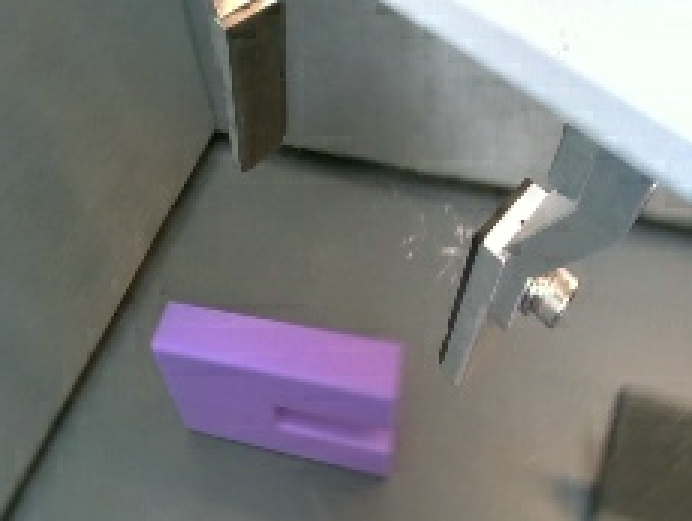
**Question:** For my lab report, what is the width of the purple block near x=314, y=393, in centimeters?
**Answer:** roughly 5.0 centimeters

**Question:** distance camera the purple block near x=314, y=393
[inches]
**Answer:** I'd say 7.3 inches.

